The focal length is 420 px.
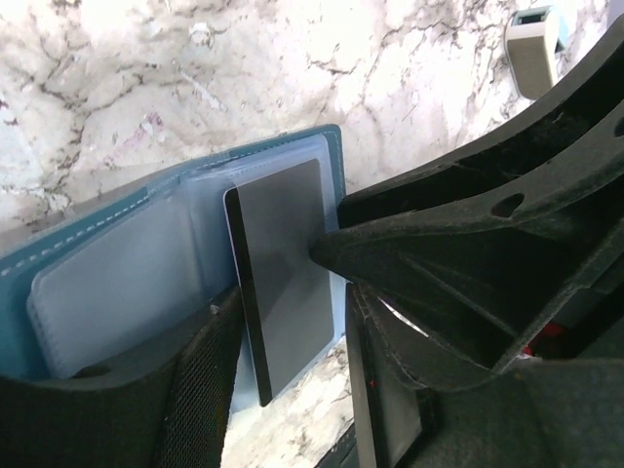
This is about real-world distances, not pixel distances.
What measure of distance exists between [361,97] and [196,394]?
15.3 centimetres

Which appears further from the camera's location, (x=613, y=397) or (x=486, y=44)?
(x=486, y=44)

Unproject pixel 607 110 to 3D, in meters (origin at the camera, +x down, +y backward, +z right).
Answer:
(-0.038, -0.128, 0.091)

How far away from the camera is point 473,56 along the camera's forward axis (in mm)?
265

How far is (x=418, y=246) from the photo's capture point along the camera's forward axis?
144 mm

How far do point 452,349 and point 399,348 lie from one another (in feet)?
0.246

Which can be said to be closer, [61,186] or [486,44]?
[61,186]

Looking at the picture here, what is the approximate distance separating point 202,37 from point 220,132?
0.098 ft

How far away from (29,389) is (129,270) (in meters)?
0.078

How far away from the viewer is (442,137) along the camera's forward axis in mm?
257

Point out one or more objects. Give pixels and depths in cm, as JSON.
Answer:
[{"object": "dark credit card", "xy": [283, 263], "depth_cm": 16.0}]

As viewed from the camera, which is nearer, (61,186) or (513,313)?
(61,186)

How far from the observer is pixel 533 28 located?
0.280 metres

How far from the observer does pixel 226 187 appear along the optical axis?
13.6cm

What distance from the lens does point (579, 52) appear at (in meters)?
0.421

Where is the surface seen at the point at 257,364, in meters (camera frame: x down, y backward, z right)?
(0.048, -0.156, -0.020)

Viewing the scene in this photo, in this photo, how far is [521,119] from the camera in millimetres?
145

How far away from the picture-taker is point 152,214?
0.391ft
